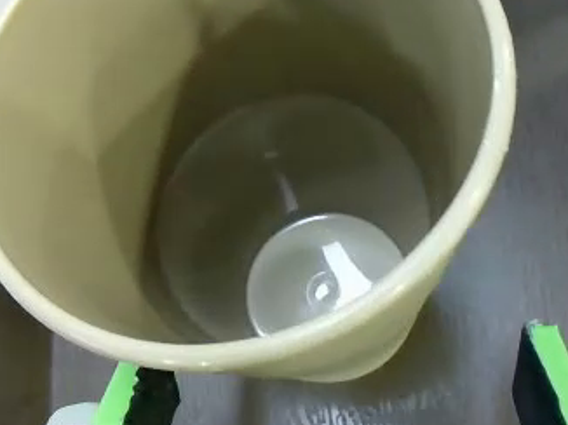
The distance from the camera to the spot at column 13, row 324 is 24.4 centimetres.
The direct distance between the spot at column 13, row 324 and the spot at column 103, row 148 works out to 15.0 centimetres.
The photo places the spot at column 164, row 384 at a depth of 12.7 centimetres.
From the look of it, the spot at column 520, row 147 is 24.2 centimetres from the camera.
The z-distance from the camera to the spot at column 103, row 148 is 12.9 centimetres.
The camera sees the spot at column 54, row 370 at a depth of 24.9 centimetres.
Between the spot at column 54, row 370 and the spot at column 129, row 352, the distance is 19.1 centimetres.
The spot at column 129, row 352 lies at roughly 8.0 centimetres from the camera.
